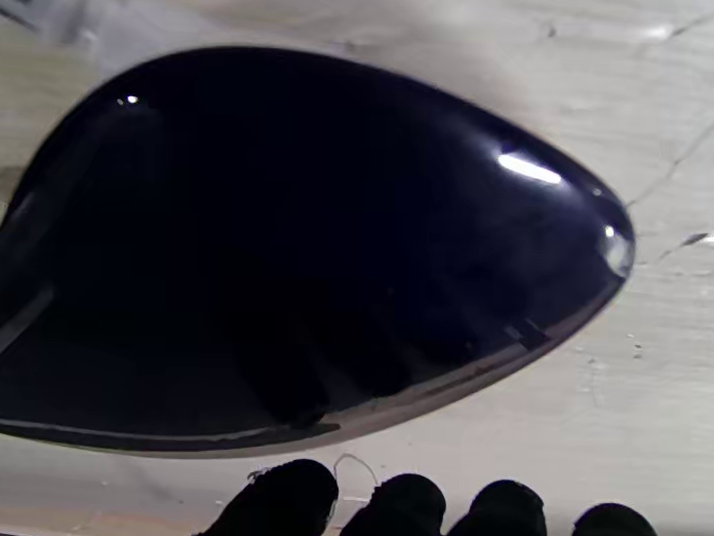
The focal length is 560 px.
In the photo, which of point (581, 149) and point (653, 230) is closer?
point (581, 149)

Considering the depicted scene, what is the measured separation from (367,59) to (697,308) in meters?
0.13

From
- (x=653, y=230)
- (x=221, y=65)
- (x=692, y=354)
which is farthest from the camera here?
(x=692, y=354)

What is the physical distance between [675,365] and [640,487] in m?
0.18

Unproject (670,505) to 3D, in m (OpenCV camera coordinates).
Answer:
(0.199, 0.152, 0.385)

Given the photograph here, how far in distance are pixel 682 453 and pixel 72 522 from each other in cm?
42.9

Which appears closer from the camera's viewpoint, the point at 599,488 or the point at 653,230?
the point at 653,230

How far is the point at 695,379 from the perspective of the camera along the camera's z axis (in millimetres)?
216

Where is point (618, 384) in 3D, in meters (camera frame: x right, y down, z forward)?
(0.095, 0.043, 0.220)

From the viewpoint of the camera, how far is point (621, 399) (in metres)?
0.23

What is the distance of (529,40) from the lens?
3.85 inches

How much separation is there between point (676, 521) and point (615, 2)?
0.43 metres

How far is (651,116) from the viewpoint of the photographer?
11.3 cm

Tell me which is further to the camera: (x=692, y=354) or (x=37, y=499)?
(x=37, y=499)

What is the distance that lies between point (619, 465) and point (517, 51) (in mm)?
276

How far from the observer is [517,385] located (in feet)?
0.73

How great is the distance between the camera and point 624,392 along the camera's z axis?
22.7cm

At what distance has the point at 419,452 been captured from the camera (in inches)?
11.08

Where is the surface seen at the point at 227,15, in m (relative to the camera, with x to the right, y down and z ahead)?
(-0.021, -0.041, 0.088)

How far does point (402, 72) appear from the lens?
3.79 inches

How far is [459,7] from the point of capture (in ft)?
0.30

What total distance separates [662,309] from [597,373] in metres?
0.05

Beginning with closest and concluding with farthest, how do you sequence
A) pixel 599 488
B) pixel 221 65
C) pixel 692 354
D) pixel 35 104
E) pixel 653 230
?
pixel 221 65 < pixel 35 104 < pixel 653 230 < pixel 692 354 < pixel 599 488
